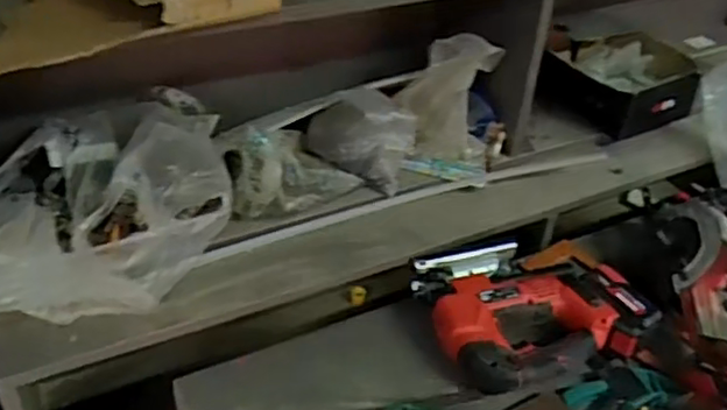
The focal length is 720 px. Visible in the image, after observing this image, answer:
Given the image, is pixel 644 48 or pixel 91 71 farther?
pixel 644 48

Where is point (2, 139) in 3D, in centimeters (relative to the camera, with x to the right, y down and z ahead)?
(-50.3, -9.2, 101.0)

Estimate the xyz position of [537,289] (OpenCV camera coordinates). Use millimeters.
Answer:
(248, 120, 1031)

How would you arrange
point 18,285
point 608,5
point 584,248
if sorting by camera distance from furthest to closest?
1. point 608,5
2. point 584,248
3. point 18,285

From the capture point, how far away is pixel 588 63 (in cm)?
135.9

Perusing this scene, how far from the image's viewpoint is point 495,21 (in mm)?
1115

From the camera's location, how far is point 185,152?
97.5 cm

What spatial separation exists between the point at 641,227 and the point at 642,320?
10.81 inches

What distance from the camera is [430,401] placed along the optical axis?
36.18 inches

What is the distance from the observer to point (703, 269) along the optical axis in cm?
103.5

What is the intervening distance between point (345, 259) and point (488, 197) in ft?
0.999

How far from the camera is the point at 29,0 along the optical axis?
0.800 metres

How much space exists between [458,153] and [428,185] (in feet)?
0.281

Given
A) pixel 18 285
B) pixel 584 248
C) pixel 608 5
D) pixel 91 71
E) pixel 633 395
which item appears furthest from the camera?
pixel 608 5

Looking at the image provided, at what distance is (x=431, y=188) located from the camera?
1130mm

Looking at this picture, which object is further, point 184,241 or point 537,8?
point 537,8

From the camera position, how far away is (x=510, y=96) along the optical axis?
45.14 inches

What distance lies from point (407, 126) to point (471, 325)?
330 millimetres

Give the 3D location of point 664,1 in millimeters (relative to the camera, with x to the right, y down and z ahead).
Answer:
(677, -457, 1627)

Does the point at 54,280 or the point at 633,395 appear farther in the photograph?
the point at 633,395

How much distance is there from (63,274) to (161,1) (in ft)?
1.136

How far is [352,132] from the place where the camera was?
107.1 cm

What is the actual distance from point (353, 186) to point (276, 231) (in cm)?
14.1
